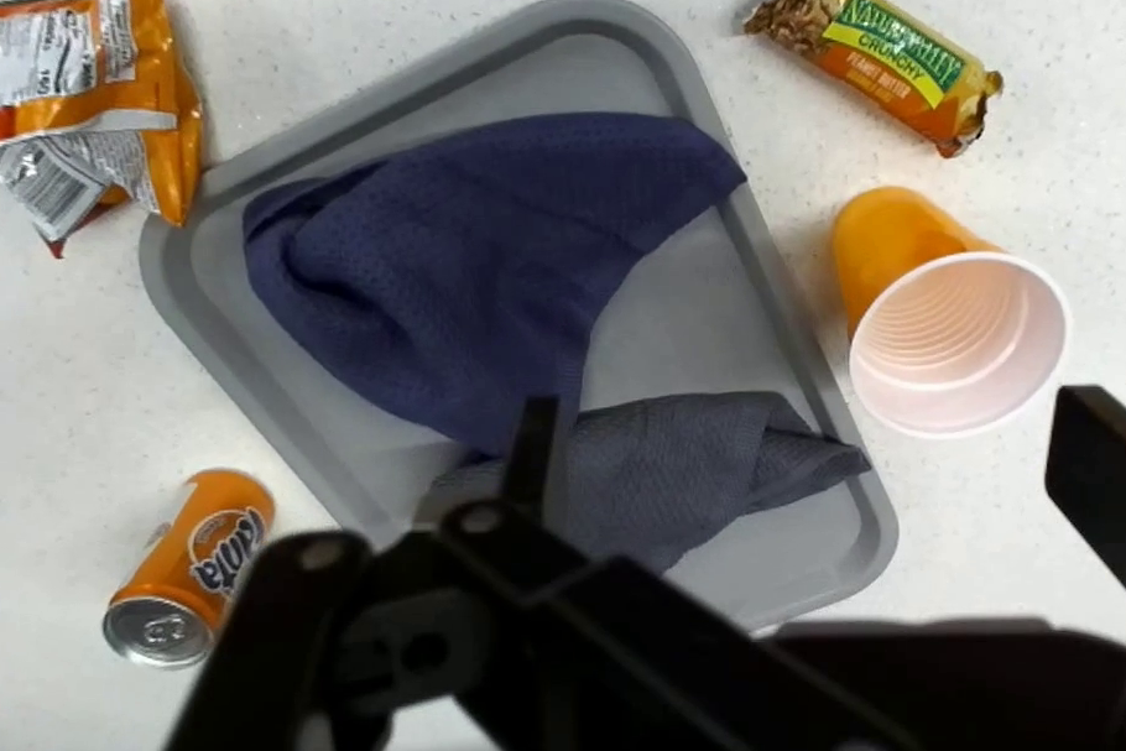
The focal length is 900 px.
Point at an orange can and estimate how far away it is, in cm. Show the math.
Location: (170, 603)
Edge pixels: (141, 662), (238, 471)
Size in pixels = sqrt((238 - 141)^2 + (662 - 471)^2) = 214 px
Physical size ≈ 11.3 cm
Distance from the camera = focal length * physical size / size in pixels = 900 * 11.3 / 214 = 47.5 cm
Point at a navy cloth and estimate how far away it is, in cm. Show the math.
Location: (439, 262)
Edge pixels: (350, 388), (554, 115)
Size in pixels = sqrt((554 - 350)^2 + (388 - 115)^2) = 341 px
Physical size ≈ 16.0 cm
Distance from the camera = focal length * physical size / size in pixels = 900 * 16.0 / 341 = 42.2 cm
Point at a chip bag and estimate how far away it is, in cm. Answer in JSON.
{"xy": [61, 58], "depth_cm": 38.0}
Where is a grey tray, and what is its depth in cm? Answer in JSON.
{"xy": [704, 327], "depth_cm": 50.0}
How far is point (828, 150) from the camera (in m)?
0.46
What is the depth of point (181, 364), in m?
0.51
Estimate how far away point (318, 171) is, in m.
0.45
